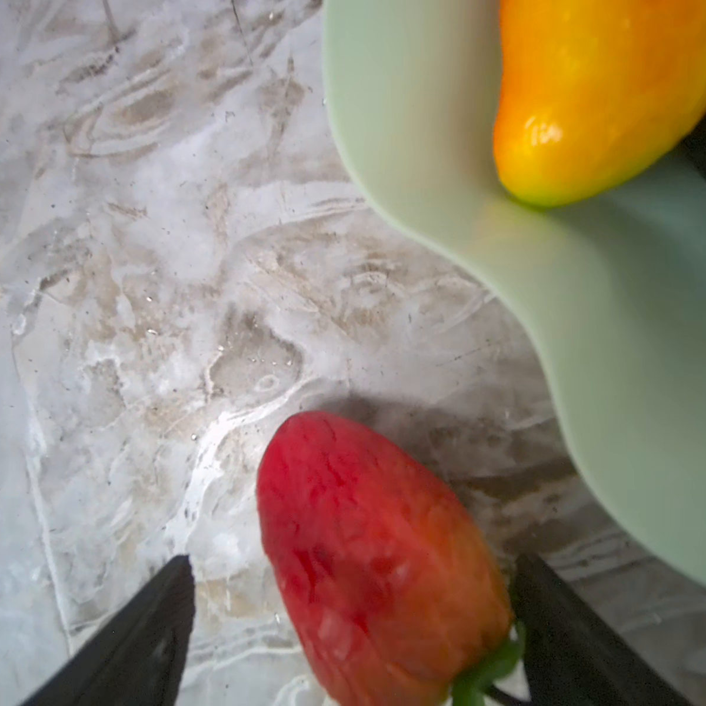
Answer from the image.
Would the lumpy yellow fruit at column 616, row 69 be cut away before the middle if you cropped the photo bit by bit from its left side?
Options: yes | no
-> no
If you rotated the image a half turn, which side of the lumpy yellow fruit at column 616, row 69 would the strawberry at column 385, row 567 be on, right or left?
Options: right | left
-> right
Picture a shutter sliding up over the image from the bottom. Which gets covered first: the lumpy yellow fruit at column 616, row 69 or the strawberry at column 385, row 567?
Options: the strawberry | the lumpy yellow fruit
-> the strawberry
